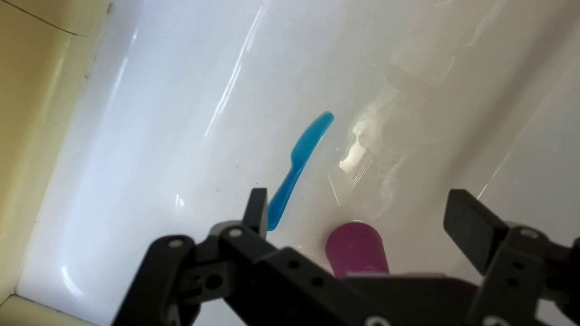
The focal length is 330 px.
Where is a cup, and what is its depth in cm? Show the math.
Position in the image: (355, 249)
Opposite edges: (326, 256), (383, 244)
Apparent size = sqrt((383 - 326)^2 + (256 - 244)^2) = 58 px
Real size: about 7.1 cm
Depth = focal length * real size / apparent size = 330 * 7.1 / 58 = 40.4 cm
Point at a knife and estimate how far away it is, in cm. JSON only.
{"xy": [299, 163], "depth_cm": 40.8}
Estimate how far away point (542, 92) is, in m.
0.39
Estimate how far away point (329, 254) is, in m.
0.42
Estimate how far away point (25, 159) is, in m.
0.23
